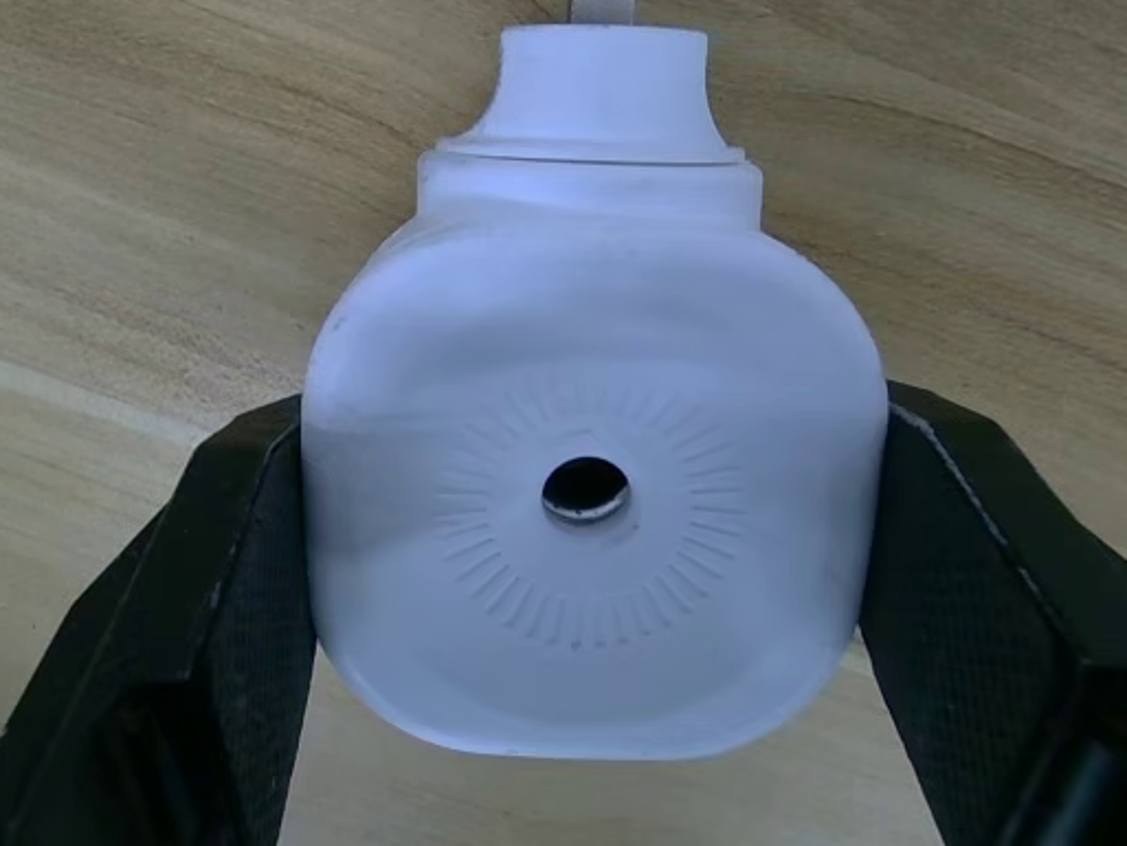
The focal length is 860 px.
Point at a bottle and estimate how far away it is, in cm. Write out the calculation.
Location: (596, 407)
Edge pixels: (595, 25), (595, 757)
Apparent span = 757 - 25 = 732 px
Physical span ≈ 7.1 cm
Distance from the camera = focal length * physical span / apparent span = 860 * 7.1 / 732 = 8.3 cm
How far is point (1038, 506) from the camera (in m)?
0.067
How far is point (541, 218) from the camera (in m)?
0.079
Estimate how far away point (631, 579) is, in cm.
8.3
